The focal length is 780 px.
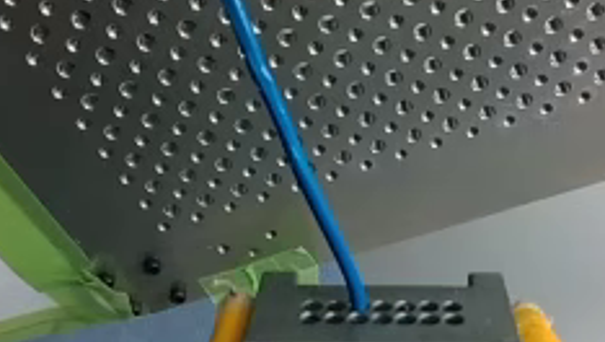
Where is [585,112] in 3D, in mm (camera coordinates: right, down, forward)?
(151, -31, 407)

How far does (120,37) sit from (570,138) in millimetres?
239

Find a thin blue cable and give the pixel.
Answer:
(277,117)

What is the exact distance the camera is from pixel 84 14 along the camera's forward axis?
1.178 feet

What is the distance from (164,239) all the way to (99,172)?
0.06 m

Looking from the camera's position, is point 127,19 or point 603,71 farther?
point 603,71

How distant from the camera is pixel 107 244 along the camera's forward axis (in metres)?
0.46

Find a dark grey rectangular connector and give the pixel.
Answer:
[371,327]

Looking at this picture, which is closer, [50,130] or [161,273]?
[50,130]

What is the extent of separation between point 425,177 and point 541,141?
0.07 m

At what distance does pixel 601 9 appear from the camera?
36.8 cm

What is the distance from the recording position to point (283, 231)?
45.7 centimetres

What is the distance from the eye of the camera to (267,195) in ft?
1.44

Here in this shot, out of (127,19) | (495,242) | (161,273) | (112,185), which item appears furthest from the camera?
(495,242)

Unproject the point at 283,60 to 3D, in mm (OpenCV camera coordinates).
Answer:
(-9, -52, 377)

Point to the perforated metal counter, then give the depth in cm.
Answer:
(546,22), 36.8 cm

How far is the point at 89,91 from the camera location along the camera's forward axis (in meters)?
0.38

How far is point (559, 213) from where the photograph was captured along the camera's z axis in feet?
2.65

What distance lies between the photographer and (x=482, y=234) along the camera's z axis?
77.7 centimetres

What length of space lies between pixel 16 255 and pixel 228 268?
0.12m
